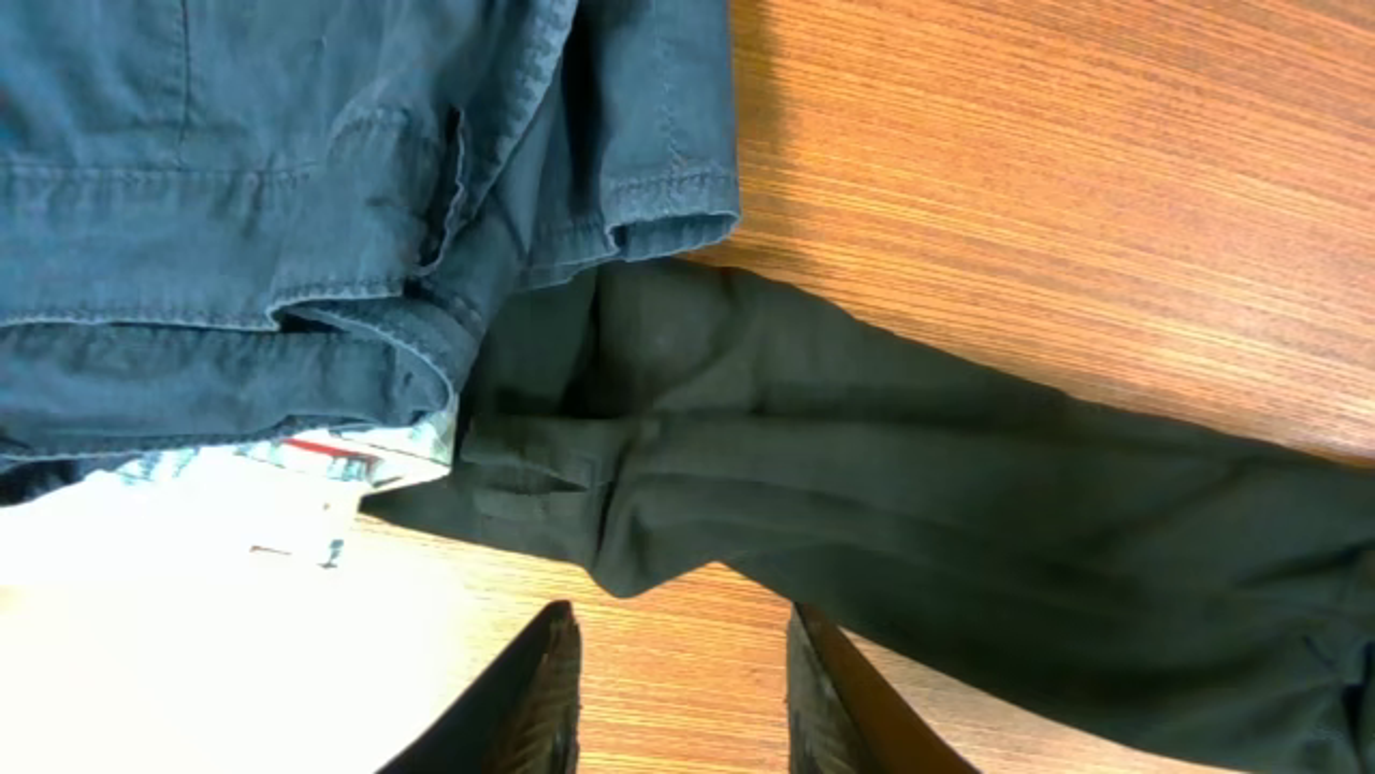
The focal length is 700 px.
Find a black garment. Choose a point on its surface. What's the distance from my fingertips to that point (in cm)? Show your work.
Where the fingertips would meet: at (681, 635), depth ≈ 9.5 cm
Black garment: at (1105, 557), depth ≈ 30.3 cm
Ahead = object depth - fingertip depth = 30.3 - 9.5 = 20.8 cm
Right of the fingertips ≈ 18.4 cm
Down from the fingertips ≈ 4.0 cm
Distance = √(ahead² + right² + down²) = √(20.8² + 18.4² + 4.0²) = 28.1 cm
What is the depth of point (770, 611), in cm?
29.9
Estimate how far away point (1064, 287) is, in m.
0.295
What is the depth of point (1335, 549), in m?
0.321
